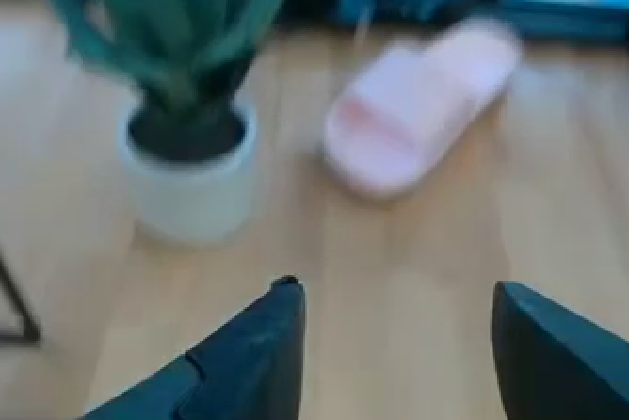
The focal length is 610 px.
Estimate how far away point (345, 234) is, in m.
0.466
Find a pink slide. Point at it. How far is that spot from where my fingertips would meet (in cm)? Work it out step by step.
Where the fingertips would meet: at (385, 310), depth ≈ 11.0 cm
Pink slide: at (413, 100), depth ≈ 49.9 cm
Ahead = object depth - fingertip depth = 49.9 - 11.0 = 38.9 cm
Right of the fingertips ≈ 5.9 cm
Down from the fingertips ≈ -10.4 cm
Distance = √(ahead² + right² + down²) = √(38.9² + 5.9² + (-10.4)²) = 40.7 cm
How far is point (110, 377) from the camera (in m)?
0.374
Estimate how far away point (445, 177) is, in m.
0.515
